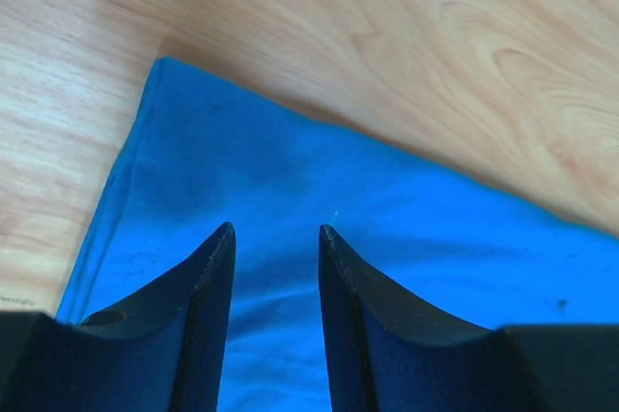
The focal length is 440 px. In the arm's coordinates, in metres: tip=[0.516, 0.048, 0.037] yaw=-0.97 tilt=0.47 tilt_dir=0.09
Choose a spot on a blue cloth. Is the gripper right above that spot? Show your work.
Blue cloth: at (215, 154)
Where the gripper would land: (262, 204)
Error right in the picture ≈ -0.017 m
Error up in the picture ≈ 0.023 m
Picture right, in the arm's axes = (cos(yaw), sin(yaw)) = (cos(-0.97), sin(-0.97)) = (0.565, -0.825)
Picture up, in the arm's axes = (-sin(yaw), cos(yaw)) = (0.825, 0.565)
Move = error right * picture right + error up * picture up = -0.017 * (0.565, -0.825) + 0.023 * (0.825, 0.565) = (0.009, 0.027) m
Goal = tip + move = (0.516, 0.048) + (0.009, 0.027) = (0.525, 0.075) m
Length of the move = sqrt(0.009^2 + 0.027^2) = 0.028 m
Lined up (within 0.02 m)? 0.028 >= 0.02, so no
